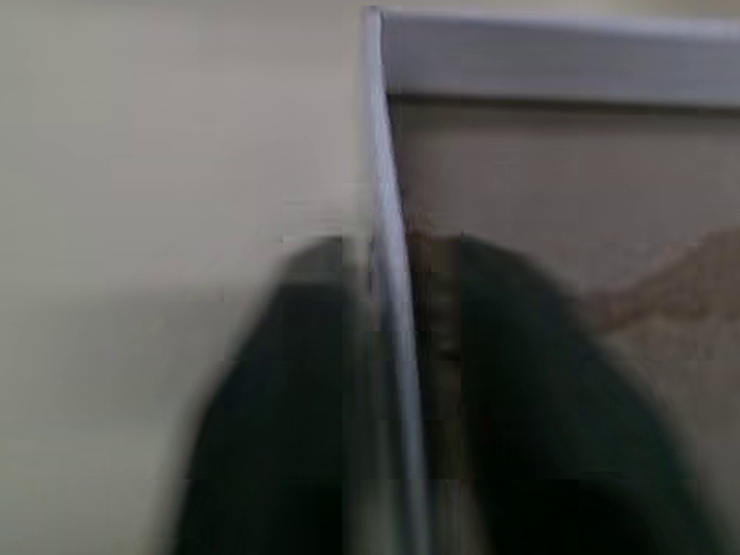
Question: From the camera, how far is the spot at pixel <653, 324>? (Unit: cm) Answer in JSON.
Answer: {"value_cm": 11.0}

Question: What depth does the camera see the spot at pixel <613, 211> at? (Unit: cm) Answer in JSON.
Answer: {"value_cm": 11.6}

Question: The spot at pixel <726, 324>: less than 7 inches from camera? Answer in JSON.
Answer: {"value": true}

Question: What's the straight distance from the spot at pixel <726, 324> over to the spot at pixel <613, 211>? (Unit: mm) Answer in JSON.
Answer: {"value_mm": 23}

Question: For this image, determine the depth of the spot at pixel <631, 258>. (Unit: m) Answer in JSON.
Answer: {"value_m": 0.113}

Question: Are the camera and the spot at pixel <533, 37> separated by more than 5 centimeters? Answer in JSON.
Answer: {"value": true}

